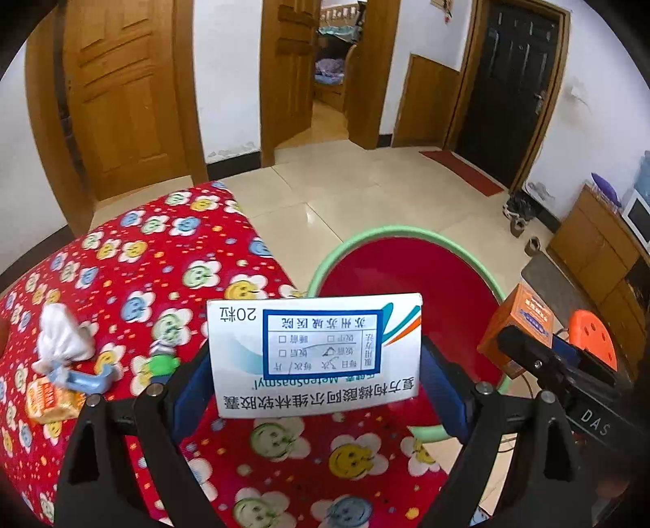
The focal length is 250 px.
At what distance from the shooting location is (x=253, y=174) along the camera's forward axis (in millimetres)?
1437

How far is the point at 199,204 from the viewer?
292mm

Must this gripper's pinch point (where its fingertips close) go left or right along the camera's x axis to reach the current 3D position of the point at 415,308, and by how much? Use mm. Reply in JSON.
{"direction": "right", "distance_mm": 40}

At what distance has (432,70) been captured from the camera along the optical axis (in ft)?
4.67

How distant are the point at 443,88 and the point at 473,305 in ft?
7.58

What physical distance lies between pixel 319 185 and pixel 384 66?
106.5cm

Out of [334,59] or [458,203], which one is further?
[334,59]

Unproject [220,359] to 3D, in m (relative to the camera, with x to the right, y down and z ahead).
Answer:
(-0.038, 0.034, 0.083)

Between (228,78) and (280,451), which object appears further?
(228,78)

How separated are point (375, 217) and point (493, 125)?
174.4 cm

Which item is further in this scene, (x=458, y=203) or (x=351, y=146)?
(x=351, y=146)

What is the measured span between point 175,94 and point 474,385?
5.356ft

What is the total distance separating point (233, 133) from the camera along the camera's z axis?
1221 mm

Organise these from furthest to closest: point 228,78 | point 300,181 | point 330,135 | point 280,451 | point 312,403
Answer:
point 330,135 → point 300,181 → point 228,78 → point 280,451 → point 312,403

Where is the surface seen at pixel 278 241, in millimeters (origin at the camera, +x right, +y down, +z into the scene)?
(-192, -122, 1077)

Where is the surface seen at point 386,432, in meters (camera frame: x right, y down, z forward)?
(0.044, 0.112, 0.141)

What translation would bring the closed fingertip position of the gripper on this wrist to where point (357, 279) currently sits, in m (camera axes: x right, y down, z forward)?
(0.046, -0.021, 0.192)

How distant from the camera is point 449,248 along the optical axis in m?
0.29

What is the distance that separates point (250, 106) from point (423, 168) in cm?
133.7

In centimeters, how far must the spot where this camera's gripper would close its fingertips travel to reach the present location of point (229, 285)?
11.7

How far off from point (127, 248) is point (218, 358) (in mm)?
252

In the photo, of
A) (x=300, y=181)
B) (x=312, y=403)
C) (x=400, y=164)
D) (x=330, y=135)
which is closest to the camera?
(x=312, y=403)

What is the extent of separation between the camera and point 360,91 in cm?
160.8

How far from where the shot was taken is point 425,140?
2.06 meters

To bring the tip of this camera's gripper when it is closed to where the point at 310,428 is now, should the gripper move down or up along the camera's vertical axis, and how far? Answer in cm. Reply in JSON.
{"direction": "down", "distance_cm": 7.0}

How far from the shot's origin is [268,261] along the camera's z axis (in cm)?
23.6

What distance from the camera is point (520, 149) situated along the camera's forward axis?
4.850ft
